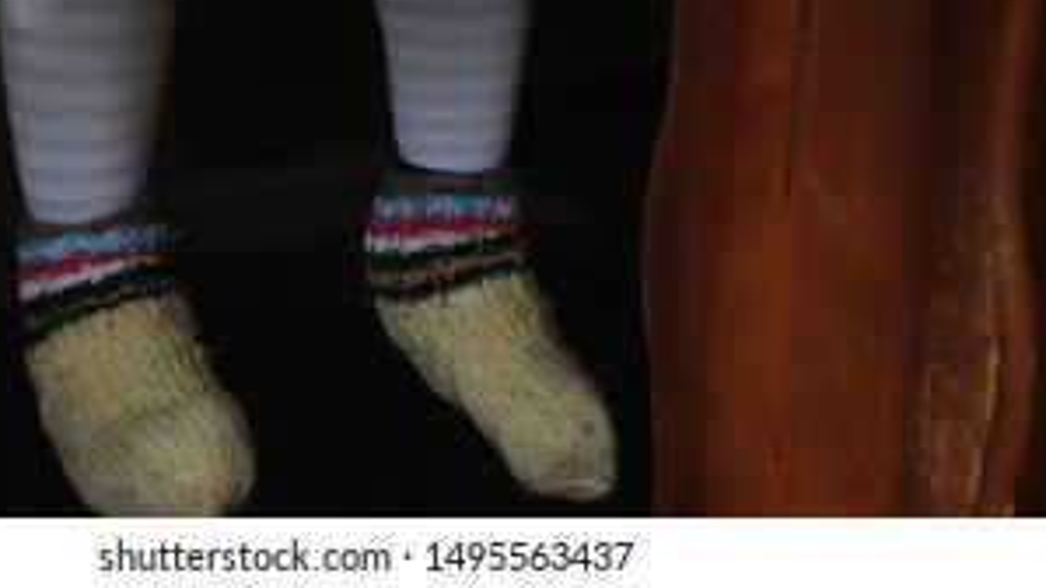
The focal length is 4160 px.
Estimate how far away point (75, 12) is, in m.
1.549
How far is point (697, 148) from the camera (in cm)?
144.7
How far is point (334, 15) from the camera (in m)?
1.776
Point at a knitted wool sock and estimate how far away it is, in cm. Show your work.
Position in the image: (488, 327)
Opposite edges: (393, 173), (589, 498)
Size in pixels = √((589 − 393)² + (498 − 173)²) = 380 px
Actual size ≈ 15.0 cm
Distance from the camera = focal length × actual size ÷ size in pixels = 4160 × 15.0 ÷ 380 = 164.2 cm
